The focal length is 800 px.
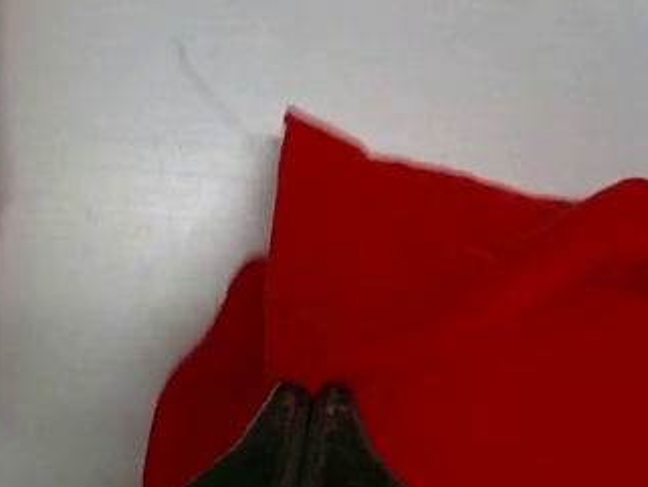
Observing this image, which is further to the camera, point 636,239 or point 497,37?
point 497,37

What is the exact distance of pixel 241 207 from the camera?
0.831 ft

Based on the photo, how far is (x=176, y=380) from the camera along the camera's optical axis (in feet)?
0.799

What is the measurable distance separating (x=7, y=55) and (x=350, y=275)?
4.88 inches

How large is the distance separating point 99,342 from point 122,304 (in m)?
0.014

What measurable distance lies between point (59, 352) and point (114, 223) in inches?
1.69

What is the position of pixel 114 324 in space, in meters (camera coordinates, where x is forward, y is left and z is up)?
(0.245, 0.065, -0.025)

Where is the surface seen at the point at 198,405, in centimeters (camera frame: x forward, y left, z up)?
(24.0, 3.8, -4.9)

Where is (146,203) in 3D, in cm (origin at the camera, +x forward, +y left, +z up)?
(25.0, 5.5, 1.2)

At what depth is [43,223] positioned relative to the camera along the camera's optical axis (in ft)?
0.803

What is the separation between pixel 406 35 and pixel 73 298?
13.6 cm

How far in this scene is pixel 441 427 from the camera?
244mm

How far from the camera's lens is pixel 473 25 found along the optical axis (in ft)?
0.882

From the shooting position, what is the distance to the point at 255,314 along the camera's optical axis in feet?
0.802

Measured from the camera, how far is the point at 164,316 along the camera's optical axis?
0.811 ft

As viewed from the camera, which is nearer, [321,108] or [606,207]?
[606,207]

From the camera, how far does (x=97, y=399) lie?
0.795ft

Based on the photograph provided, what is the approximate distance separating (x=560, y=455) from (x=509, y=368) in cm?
3.4

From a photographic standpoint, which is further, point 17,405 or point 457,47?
point 457,47

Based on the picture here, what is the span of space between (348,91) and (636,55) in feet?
0.336

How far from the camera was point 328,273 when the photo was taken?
23.3 centimetres
